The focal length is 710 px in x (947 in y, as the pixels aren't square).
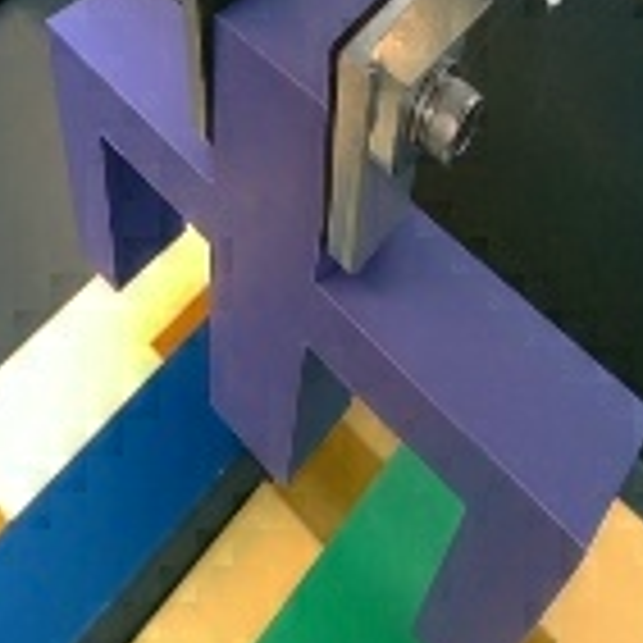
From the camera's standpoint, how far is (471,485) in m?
0.143

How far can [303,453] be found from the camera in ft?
0.661

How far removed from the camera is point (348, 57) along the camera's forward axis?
0.376 ft

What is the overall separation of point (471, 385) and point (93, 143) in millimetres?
114

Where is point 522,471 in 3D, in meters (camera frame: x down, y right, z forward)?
(0.021, 0.037, 0.135)

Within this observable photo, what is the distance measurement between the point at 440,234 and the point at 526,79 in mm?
163

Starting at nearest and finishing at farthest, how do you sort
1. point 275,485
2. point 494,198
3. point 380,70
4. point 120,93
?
point 380,70, point 120,93, point 275,485, point 494,198

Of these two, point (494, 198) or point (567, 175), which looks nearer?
point (567, 175)

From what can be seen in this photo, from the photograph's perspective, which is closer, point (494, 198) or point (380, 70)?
point (380, 70)

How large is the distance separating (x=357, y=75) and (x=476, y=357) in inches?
2.11

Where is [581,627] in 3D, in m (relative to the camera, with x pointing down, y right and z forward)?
(0.072, 0.082, 0.233)

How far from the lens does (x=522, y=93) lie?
12.01 inches

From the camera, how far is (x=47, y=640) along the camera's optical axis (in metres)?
0.194

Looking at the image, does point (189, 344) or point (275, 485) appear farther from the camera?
point (275, 485)

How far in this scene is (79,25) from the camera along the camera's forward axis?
182 mm

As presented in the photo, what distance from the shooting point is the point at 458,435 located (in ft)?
0.457

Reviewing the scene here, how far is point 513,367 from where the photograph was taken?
0.479 feet

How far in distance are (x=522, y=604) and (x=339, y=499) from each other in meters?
0.129

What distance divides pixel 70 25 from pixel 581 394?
14.1 cm

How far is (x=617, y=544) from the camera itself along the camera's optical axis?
247 millimetres

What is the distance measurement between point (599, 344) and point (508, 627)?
0.611 ft

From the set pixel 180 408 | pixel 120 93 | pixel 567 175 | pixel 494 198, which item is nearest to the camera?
pixel 120 93

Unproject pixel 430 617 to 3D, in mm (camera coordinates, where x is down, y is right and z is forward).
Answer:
(55, 27, 180)
